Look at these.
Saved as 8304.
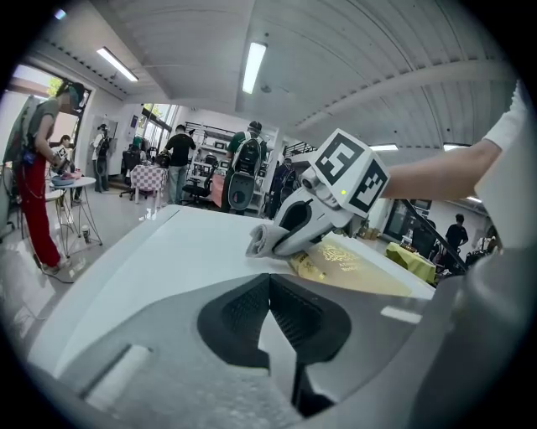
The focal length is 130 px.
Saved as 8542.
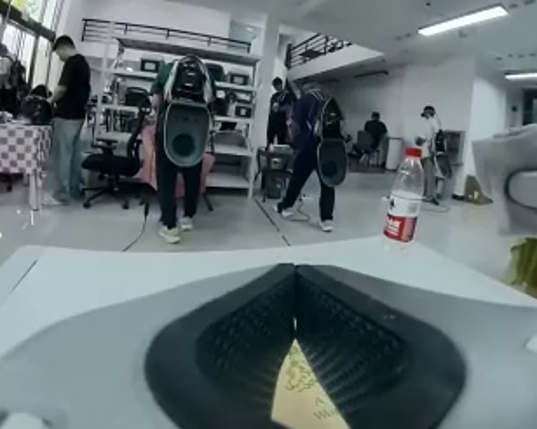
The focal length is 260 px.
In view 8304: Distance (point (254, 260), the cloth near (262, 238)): 0.082 metres.
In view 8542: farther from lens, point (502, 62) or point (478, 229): Point (502, 62).
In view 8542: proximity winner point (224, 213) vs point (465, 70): Point (224, 213).
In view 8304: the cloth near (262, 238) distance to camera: 0.183 metres.
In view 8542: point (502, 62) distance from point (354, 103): 3.473 metres.
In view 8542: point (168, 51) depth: 2.965 metres.
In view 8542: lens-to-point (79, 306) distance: 0.313 metres.
